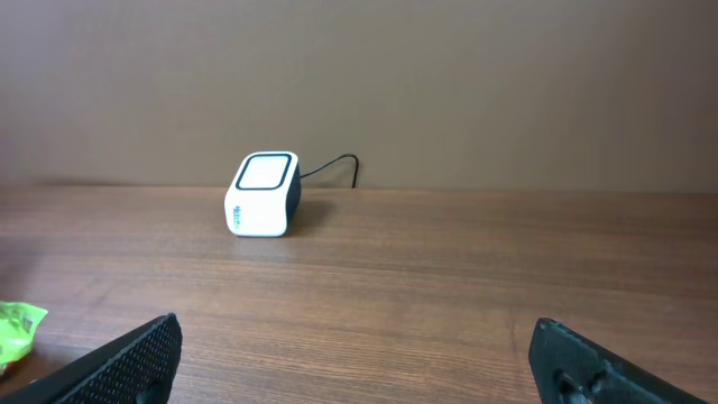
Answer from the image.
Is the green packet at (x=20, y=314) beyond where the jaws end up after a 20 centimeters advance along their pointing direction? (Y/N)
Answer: N
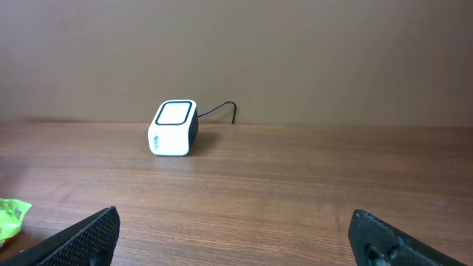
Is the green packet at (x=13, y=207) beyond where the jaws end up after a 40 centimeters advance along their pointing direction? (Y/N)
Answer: N
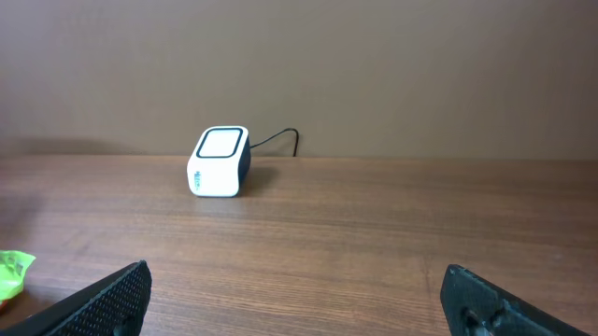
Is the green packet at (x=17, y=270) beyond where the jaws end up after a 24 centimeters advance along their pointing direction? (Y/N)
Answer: N
